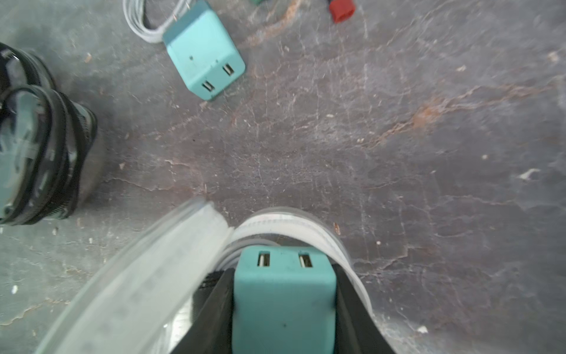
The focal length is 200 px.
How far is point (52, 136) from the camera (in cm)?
14.8
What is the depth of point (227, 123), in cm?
15.0
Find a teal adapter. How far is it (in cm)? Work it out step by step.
Location: (201, 48)
Opposite edges: (175, 66), (228, 35)
Span in the image = sqrt((228 - 175)^2 + (66 - 35)^2) = 61 px
Actual span: about 4.1 cm
Depth = focal length * actual span / span in the image = 200 * 4.1 / 61 = 13.4 cm
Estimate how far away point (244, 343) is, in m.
0.08
